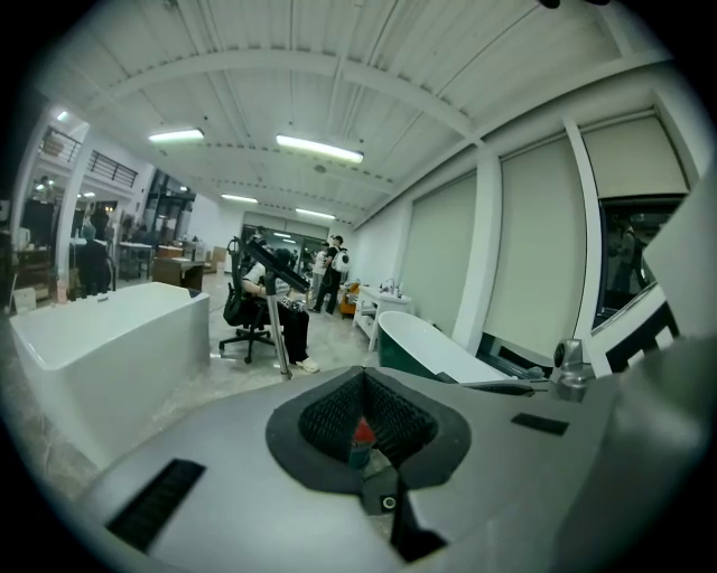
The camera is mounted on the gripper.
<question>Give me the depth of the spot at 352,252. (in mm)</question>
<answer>5593 mm</answer>
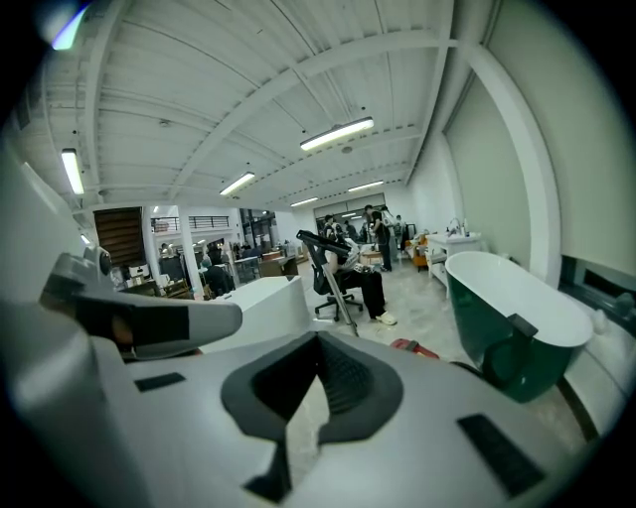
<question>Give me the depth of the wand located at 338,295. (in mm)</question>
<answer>704 mm</answer>
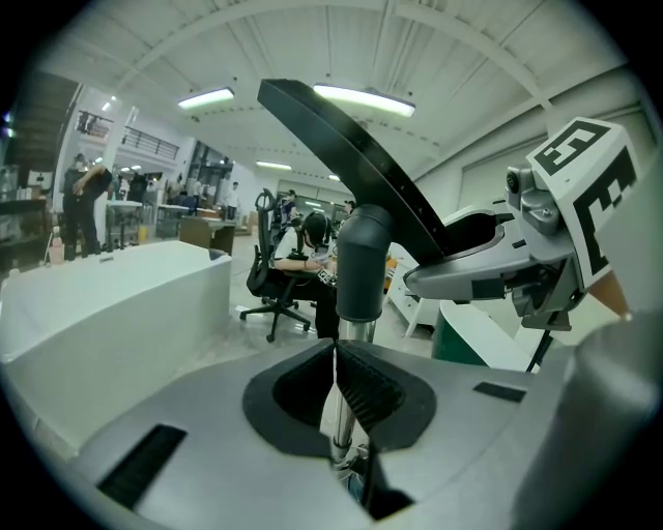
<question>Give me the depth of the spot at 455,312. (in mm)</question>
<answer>1080 mm</answer>
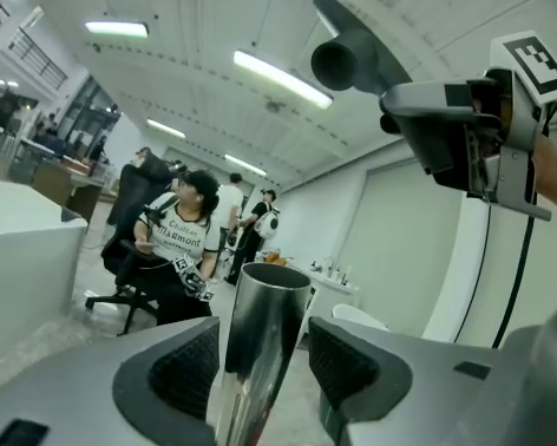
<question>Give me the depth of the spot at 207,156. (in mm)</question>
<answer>4858 mm</answer>
